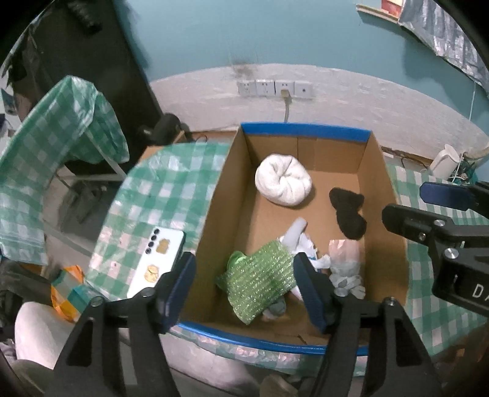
**Is the white towel located at x=282, y=180 too wide to go between the gripper's fingers at their full opening of 3.5 cm? Format: JSON**
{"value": true}

**Moving the green sparkly cloth located at x=255, y=280 toward the cardboard box located at x=343, y=157: is that a move to the left or to the right in this view? Format: JSON**
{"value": "right"}

**To get the green sparkly cloth located at x=255, y=280 onto the cardboard box located at x=343, y=157, is the required image direction down or up? Format: JSON**
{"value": "up"}

**To get the green sparkly cloth located at x=255, y=280 to the white towel located at x=282, y=180, which way does it have to go in the frame: down or up? Format: JSON**
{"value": "up"}

